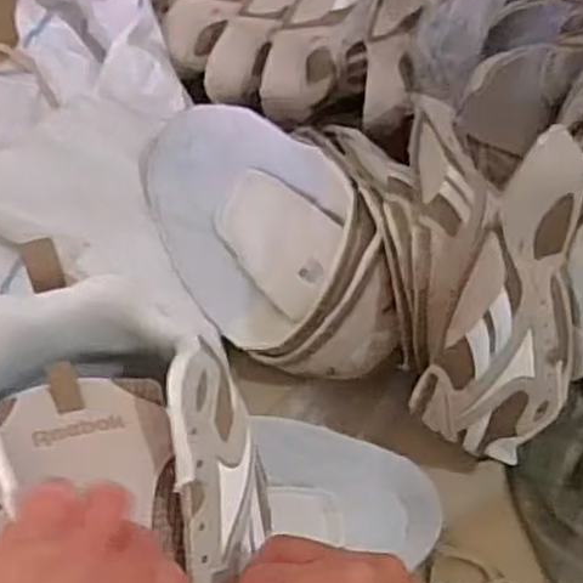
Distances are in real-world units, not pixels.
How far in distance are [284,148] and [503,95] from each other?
214 mm

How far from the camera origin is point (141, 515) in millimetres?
324

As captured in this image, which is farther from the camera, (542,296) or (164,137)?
(164,137)

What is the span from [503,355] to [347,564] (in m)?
0.375

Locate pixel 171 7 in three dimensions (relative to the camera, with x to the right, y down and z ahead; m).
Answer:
(-0.114, -0.262, 0.846)

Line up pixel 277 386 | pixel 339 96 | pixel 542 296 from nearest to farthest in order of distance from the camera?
pixel 542 296
pixel 277 386
pixel 339 96

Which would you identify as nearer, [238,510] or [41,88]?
[238,510]

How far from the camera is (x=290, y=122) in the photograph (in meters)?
0.825

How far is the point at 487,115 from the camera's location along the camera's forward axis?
2.682ft

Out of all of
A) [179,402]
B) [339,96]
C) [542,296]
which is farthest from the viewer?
[339,96]

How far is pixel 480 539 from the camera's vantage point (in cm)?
73.6

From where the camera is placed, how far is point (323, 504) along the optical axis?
0.686 m

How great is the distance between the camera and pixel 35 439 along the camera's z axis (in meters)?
0.326

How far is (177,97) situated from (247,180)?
120mm

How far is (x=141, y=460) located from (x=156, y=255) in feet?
1.473

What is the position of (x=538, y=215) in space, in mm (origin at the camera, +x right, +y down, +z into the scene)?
(179, -52, 620)

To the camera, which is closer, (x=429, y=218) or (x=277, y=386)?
(x=429, y=218)

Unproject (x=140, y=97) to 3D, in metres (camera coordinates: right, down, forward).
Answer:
(-0.146, -0.180, 0.841)

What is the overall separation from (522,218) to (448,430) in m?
0.172

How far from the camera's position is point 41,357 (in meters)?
0.376

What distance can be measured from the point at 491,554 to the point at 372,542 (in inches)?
4.62

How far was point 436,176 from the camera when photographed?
0.688 meters

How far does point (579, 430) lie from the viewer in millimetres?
724
